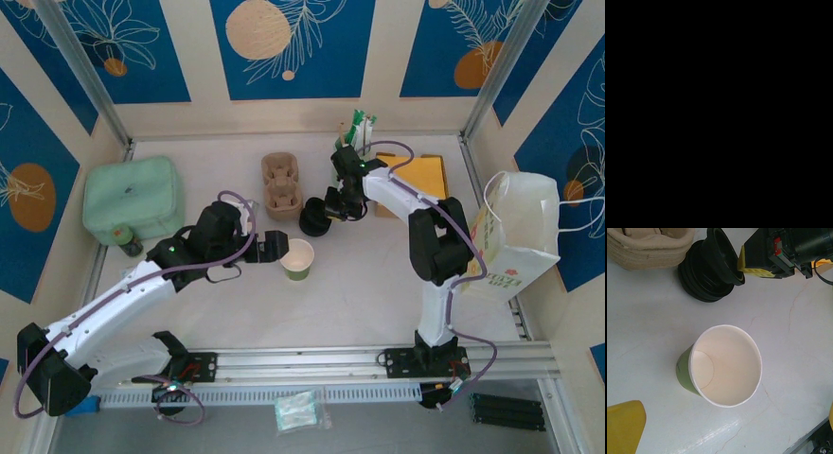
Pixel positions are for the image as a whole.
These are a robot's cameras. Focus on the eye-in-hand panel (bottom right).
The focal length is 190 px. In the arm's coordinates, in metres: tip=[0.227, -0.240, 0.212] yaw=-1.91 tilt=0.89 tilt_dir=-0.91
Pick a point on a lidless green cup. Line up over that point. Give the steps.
Lidless green cup: pixel (725, 366)
Where the gripper would land: (658, 398)
Gap right in the image ~ 0.081 m
Gap up in the image ~ 0.043 m
Image right, in the arm's axes = (cos(yaw), sin(yaw)) = (cos(-1.91), sin(-1.91)) = (-0.333, -0.943)
Image up, in the arm's axes = (-sin(yaw), cos(yaw)) = (0.943, -0.333)
Move = gap right * image right + gap up * image up = 0.081 * (-0.333, -0.943) + 0.043 * (0.943, -0.333) = (0.014, -0.091) m
Target = tip + move = (0.227, -0.240) + (0.014, -0.091) = (0.241, -0.331) m
Length of the move = sqrt(0.014**2 + (-0.091)**2) = 0.092 m
Lined up already (within 0.02 m)? 0.092 >= 0.02, so no
